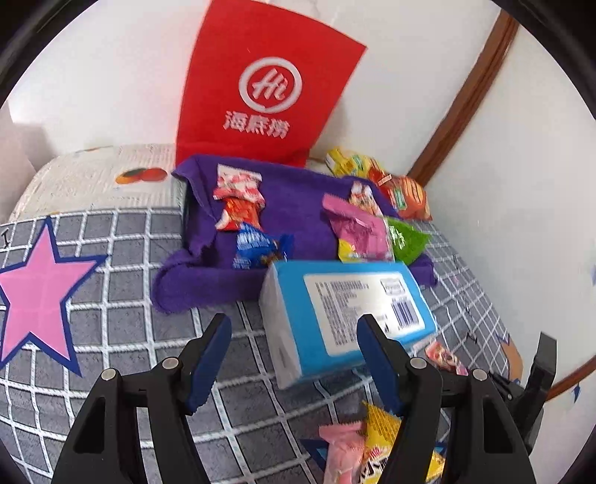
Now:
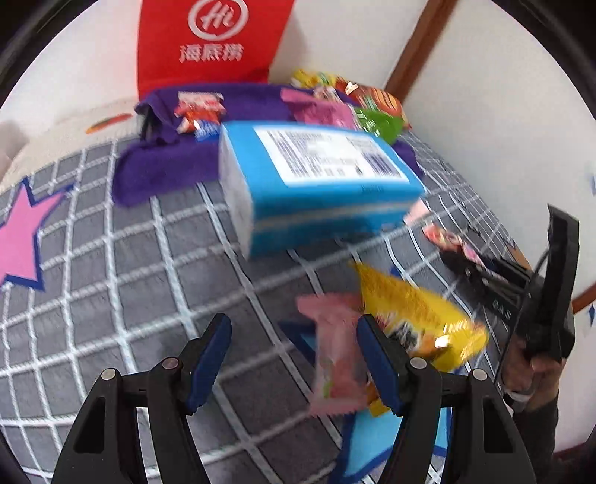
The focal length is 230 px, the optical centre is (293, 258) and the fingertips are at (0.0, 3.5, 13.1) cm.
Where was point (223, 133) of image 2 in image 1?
[272, 273]
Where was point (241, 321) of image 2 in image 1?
[273, 438]
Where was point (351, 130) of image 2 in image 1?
[383, 257]
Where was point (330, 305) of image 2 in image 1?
[343, 432]
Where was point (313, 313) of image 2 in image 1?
[330, 439]
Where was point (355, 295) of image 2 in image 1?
[362, 423]
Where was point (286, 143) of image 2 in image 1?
[331, 301]
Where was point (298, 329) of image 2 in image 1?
[315, 444]
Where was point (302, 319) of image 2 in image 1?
[319, 439]
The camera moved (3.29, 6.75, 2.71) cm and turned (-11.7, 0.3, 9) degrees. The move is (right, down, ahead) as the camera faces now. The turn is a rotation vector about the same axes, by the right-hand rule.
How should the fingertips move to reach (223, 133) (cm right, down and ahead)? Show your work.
Match in image 1: (272, 273)
Lens distortion: too large to triangulate
Estimated depth ≈ 13.9 cm
Right of the camera ≈ -5.0 cm
Down from the camera ≈ -8.8 cm
Offset = (right, down, depth) - fingertips = (-5.0, -8.8, 13.9) - (0.0, 3.5, 13.1) = (-5.0, -12.3, 0.8) cm
Between the fingers? no
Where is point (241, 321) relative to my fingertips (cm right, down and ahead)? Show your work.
Match in image 1: (273, 438)
Lens distortion: too large to triangulate
Estimated depth ≈ 12.5 cm
Right of the camera ≈ -3.0 cm
Down from the camera ≈ 3.6 cm
Offset = (right, down, depth) - fingertips = (-3.0, 3.6, 12.5) - (0.0, 3.5, 13.1) = (-3.0, 0.1, -0.6) cm
Between the fingers? maybe
